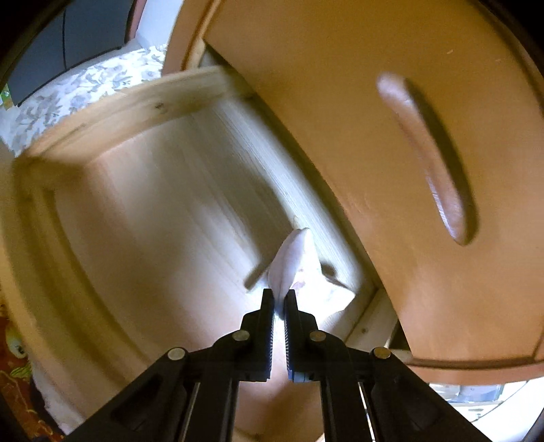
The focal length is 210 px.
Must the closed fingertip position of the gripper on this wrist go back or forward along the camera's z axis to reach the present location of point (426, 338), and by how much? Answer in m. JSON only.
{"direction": "forward", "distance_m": 0.033}

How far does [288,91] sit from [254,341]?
0.511 feet

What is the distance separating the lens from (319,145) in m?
0.137

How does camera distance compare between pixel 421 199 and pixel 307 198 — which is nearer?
pixel 421 199

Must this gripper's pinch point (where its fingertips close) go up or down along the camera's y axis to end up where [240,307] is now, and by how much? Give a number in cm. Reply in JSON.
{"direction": "down", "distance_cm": 3.6}

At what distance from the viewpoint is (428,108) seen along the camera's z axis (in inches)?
2.82

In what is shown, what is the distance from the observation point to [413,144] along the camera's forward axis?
0.091 m

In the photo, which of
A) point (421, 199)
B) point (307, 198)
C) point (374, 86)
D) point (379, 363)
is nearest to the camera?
point (379, 363)

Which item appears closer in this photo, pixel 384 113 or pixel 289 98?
pixel 384 113

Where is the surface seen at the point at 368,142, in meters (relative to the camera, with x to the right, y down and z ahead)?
(0.058, -0.061, 0.111)

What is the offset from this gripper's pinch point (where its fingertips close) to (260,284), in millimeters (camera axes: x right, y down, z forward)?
(-18, 14, 102)

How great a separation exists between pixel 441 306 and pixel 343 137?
0.527ft

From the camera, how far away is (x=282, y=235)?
26.0 centimetres

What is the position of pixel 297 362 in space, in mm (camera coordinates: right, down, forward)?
(9, 48, 71)

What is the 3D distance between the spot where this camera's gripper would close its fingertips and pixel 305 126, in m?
0.119

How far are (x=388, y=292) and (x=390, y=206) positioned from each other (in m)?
0.089

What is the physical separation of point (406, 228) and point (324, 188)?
0.611 ft

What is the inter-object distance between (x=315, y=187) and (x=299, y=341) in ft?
0.827

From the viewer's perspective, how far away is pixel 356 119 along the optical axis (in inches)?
4.19

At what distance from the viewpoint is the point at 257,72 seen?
0.407 ft

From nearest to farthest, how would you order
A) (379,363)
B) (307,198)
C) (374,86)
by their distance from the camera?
(379,363)
(374,86)
(307,198)

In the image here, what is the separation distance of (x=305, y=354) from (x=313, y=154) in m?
0.131

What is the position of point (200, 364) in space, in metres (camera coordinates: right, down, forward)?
(-0.029, 0.049, 0.067)

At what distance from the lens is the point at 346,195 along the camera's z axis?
147 mm

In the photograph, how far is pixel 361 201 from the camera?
14.2 centimetres

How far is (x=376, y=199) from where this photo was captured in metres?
0.132
